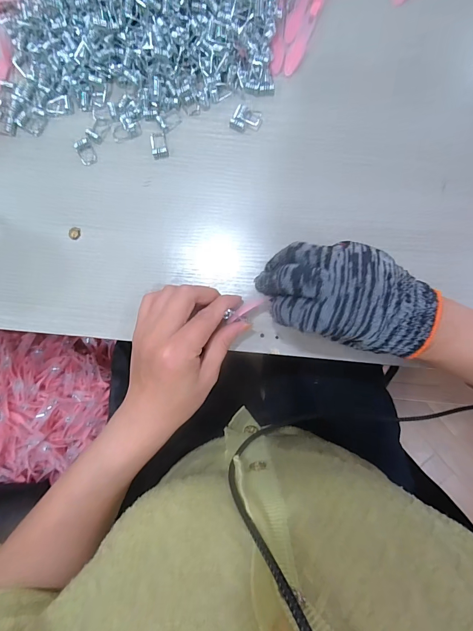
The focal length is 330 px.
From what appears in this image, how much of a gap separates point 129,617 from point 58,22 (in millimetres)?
445

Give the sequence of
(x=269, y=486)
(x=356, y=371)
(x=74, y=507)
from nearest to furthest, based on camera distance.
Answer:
(x=269, y=486) → (x=74, y=507) → (x=356, y=371)

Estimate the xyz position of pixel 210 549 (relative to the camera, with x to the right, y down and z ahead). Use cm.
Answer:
(-1.6, 14.1, 19.8)

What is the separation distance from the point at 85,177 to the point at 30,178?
0.172 feet

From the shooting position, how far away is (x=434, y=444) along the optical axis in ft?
3.289

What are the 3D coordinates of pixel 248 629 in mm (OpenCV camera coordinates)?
(6, 150, 157)

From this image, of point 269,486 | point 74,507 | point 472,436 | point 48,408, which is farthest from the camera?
point 472,436

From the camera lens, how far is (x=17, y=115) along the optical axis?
31.1 centimetres

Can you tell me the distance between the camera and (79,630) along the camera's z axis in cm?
17.8

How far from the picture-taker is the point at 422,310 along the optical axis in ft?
0.768

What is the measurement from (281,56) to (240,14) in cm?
4.8

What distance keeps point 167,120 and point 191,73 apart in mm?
45

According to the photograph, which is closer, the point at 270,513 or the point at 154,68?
the point at 270,513

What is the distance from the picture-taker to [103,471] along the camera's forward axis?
0.879 feet

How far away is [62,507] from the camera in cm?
27.5

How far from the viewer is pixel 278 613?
0.162 m

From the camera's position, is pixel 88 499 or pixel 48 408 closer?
pixel 88 499

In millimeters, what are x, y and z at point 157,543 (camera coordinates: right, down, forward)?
(-50, 144, 208)

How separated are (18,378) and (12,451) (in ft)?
0.510

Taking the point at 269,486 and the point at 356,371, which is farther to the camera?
the point at 356,371

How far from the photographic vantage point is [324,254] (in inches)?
9.06

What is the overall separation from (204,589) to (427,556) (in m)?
0.127

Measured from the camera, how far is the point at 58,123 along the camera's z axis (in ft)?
1.025
